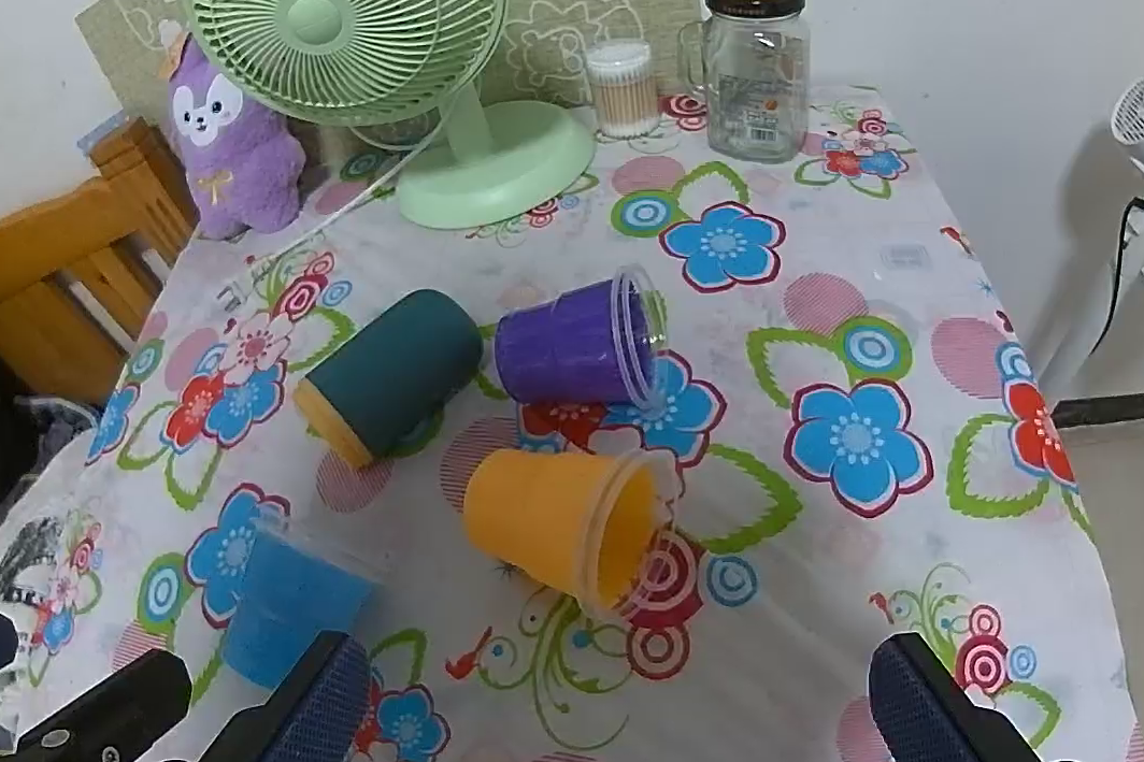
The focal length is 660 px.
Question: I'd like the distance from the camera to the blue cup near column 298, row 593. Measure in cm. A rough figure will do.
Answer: 28 centimetres

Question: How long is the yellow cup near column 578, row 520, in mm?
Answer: 89 millimetres

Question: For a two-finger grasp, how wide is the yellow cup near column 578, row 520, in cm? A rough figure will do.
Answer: 6 centimetres

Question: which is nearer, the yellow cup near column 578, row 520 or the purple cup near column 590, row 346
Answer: The yellow cup

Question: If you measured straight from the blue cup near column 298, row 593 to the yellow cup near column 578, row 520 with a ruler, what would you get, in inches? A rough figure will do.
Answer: 6 inches

